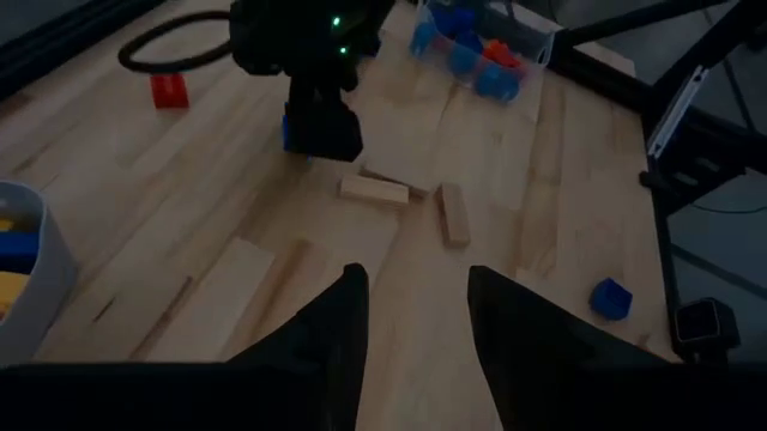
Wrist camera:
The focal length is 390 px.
Prompt: How far to the left or right of where the gripper is pointing is the small tan wooden block at x=453, y=217 (m)?
Response: right: 0.062 meters

Prompt: how much further does the gripper need to advance to be level with the small tan wooden block at x=453, y=217
In m, please.
Response: 0.300 meters

Prompt: how far should the hand go to the side and up or down to be in front of the blue block at x=611, y=297
In m, please.
Response: right: 0.230 meters; down: 0.164 meters

Prompt: If the gripper moves 0.12 meters in the direction it points, is it still short of the blue block at x=611, y=297, or not? Yes or no?
Response: yes

